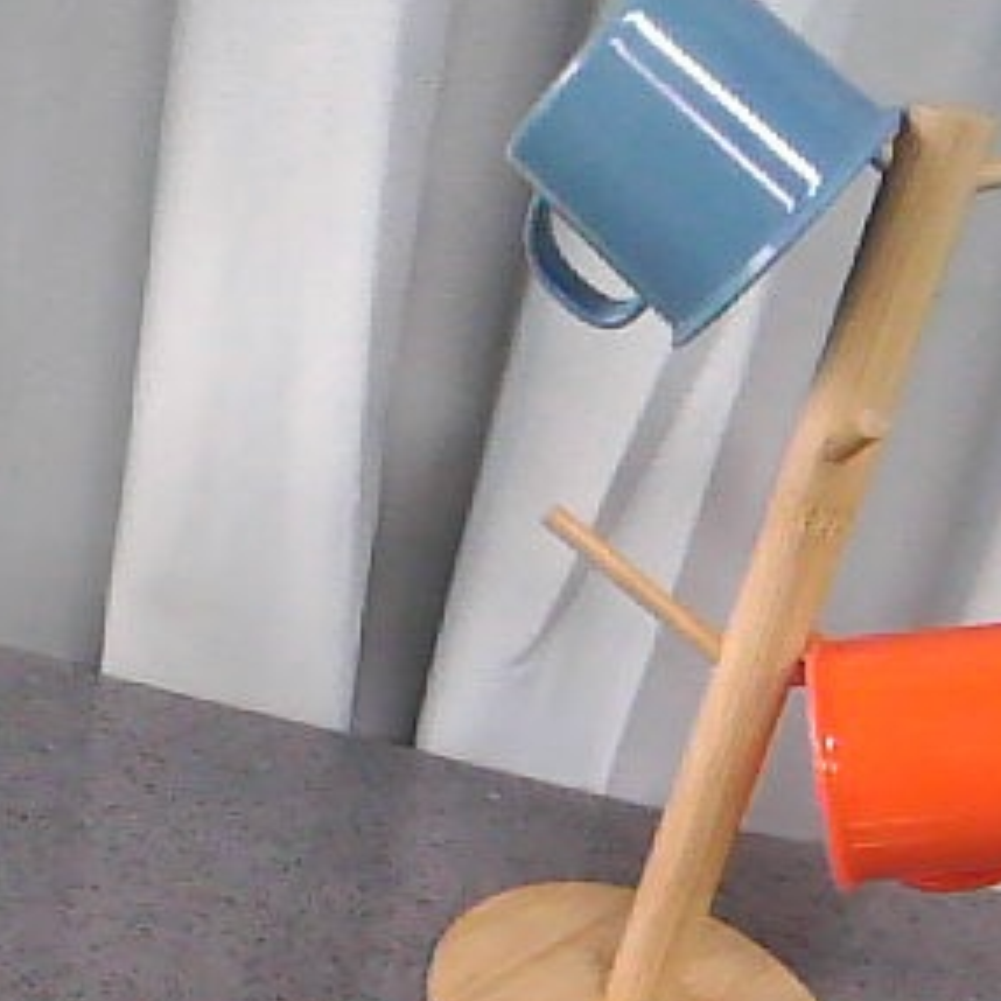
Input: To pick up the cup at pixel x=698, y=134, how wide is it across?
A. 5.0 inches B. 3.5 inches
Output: B.
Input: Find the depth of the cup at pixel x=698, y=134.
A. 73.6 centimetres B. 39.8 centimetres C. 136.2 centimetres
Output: B.
